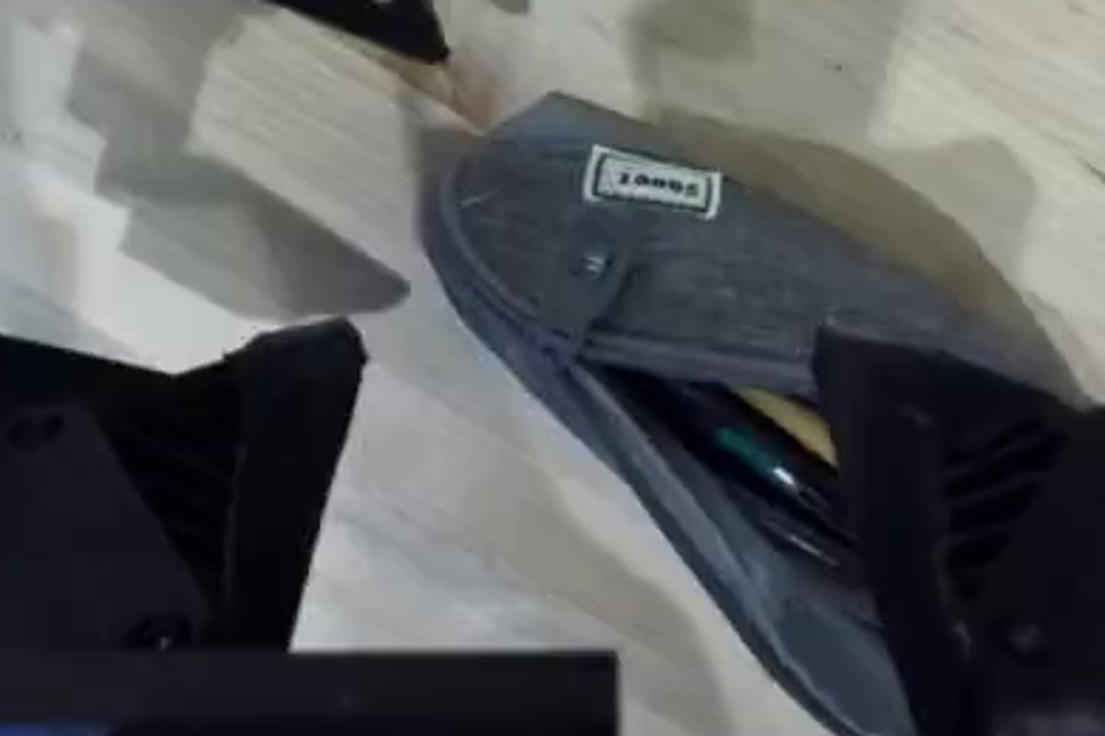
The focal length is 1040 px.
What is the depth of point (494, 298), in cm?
26.0
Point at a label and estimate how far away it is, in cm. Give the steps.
Pixel: (636, 179)
Edge pixels: (585, 173), (719, 192)
Span in the image = sqrt((719 - 585)^2 + (192 - 173)^2) = 135 px
Physical span ≈ 3.7 cm
Depth = focal length * physical span / span in the image = 1040 * 3.7 / 135 = 28.5 cm
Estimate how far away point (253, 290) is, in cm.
35.6
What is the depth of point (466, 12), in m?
0.316
